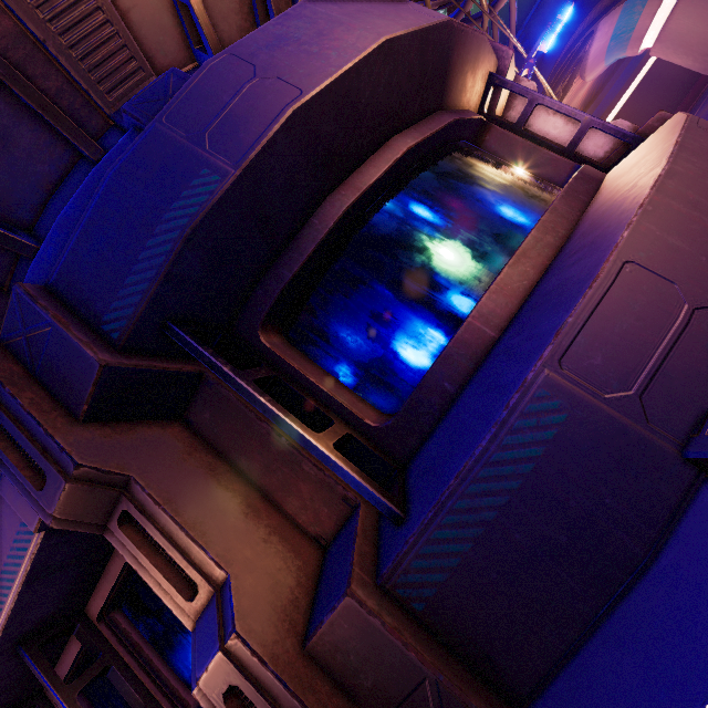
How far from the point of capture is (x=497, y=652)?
132 cm

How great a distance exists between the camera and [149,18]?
2.38 m

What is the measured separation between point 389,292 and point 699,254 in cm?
149

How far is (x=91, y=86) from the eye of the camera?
2250 mm

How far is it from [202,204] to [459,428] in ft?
5.50

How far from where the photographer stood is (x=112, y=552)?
9.16 ft

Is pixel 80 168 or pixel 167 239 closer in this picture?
pixel 167 239

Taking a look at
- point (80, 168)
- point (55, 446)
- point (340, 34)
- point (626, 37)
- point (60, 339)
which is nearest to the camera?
point (55, 446)

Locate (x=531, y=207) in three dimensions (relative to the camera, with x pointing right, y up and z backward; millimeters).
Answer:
(1328, 1097, -2648)

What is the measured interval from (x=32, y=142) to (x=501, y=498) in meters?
3.33

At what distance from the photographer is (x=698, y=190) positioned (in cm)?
163

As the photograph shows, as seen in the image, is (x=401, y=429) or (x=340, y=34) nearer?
(x=401, y=429)

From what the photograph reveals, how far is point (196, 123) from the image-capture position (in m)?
1.91

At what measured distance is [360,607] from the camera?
1.33m

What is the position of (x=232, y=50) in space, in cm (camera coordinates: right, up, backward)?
(-70, 175, -204)

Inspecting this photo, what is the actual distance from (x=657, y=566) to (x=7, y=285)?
154 inches

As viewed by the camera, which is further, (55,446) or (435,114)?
(435,114)

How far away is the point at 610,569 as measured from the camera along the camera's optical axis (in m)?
1.24

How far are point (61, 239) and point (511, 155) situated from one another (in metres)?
3.83

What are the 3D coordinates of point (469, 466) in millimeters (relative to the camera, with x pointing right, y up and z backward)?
(450, -437, -1378)

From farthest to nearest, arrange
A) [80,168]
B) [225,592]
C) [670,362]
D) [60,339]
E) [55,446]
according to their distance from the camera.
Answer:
[80,168] > [60,339] > [55,446] > [225,592] > [670,362]

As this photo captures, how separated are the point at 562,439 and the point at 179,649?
341cm

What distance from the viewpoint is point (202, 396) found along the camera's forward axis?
221 centimetres
